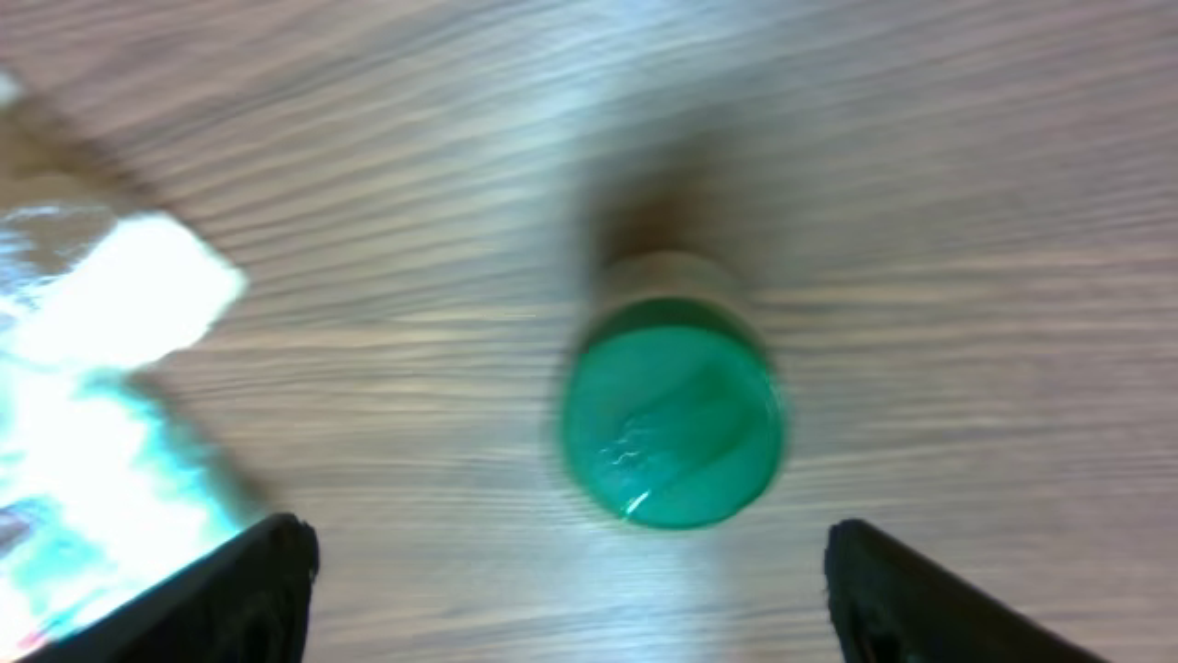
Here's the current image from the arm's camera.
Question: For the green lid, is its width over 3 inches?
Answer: No.

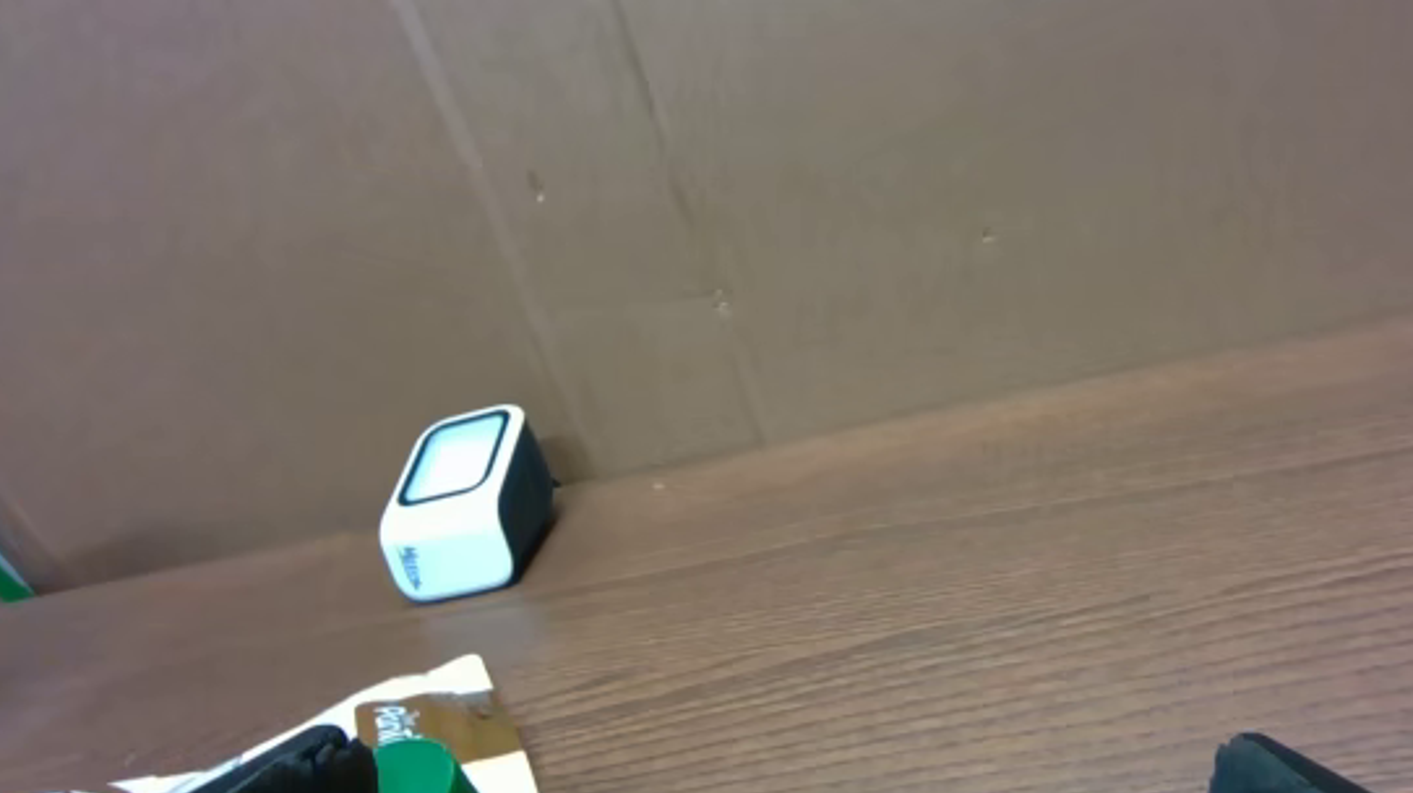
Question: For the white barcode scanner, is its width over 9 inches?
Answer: No.

